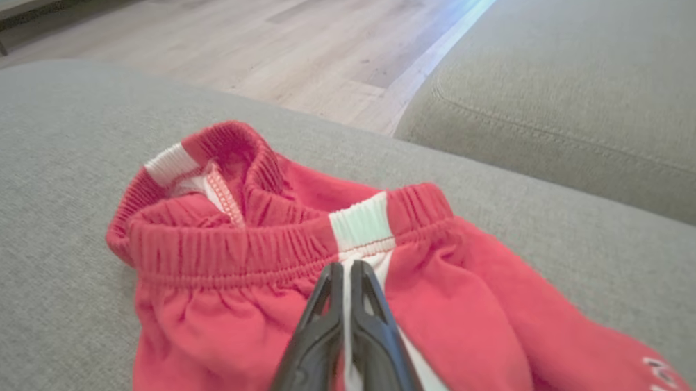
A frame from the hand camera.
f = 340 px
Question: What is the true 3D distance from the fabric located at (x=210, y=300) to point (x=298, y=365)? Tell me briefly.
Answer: The distance is about 4.8 cm.

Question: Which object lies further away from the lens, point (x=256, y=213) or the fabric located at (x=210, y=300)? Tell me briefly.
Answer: That would be point (x=256, y=213).

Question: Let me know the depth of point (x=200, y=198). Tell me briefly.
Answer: 14.3 cm from the camera.

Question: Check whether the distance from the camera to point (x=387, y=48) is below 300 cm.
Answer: yes

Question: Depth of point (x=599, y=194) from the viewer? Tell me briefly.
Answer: About 30.6 cm from the camera.

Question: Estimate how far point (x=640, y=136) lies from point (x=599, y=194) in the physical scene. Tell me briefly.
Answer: roughly 5.8 cm

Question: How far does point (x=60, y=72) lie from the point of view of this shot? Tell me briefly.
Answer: Maybe 36.3 cm.

